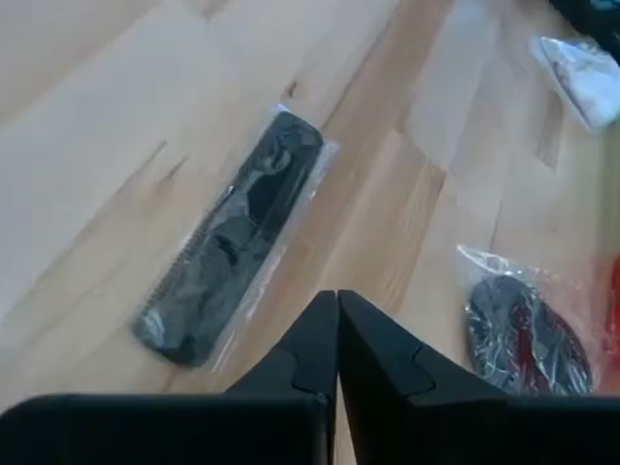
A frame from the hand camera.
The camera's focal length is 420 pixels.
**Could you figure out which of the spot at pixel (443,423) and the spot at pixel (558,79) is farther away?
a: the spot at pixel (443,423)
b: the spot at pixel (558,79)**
b

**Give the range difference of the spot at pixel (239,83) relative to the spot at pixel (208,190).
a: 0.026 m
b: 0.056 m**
a

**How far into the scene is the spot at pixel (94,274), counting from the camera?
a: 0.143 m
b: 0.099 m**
a

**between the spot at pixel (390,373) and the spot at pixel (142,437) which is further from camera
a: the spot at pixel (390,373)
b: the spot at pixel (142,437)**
a

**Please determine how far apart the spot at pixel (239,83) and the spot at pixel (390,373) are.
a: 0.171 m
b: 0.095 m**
a

